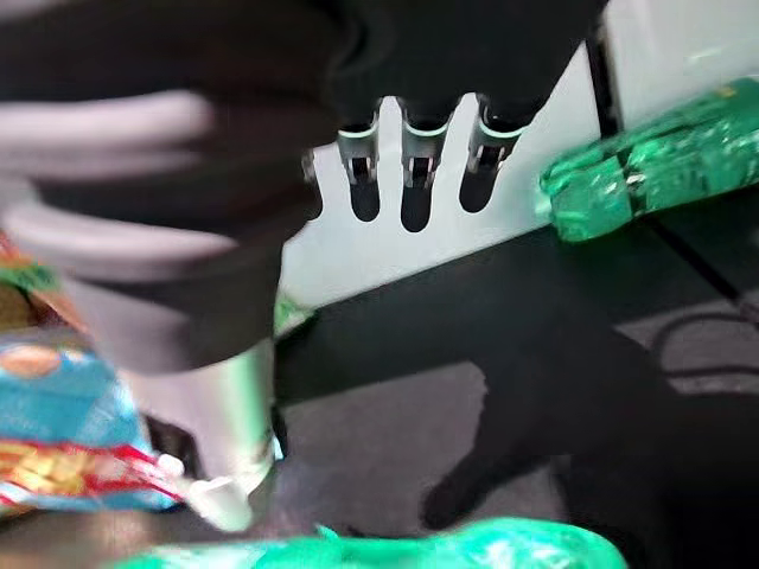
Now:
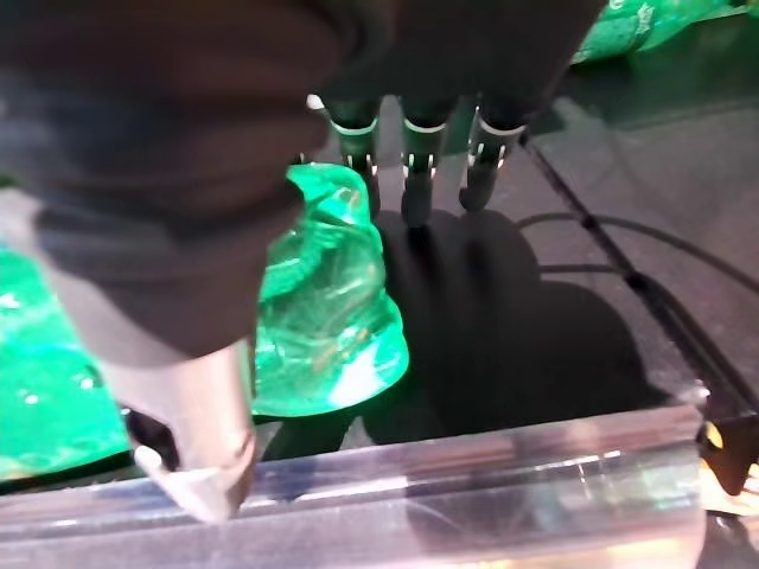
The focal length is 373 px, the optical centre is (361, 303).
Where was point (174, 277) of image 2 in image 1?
on the gripper
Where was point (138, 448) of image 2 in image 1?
on the gripper
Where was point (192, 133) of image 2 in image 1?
on the gripper
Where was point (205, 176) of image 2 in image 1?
on the gripper
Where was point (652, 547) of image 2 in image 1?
out of view
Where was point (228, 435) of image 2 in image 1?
on the gripper
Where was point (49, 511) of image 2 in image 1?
out of view
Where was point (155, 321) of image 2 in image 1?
on the gripper
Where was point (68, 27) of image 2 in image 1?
on the gripper
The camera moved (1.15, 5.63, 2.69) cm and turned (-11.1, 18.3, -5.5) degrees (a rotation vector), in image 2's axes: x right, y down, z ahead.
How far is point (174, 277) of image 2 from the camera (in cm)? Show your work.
In image 1: it moves with the camera, so can't triangulate
Estimated depth ≈ 5.3 cm
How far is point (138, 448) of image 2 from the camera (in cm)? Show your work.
In image 1: it moves with the camera, so can't triangulate
Estimated depth ≈ 7.1 cm
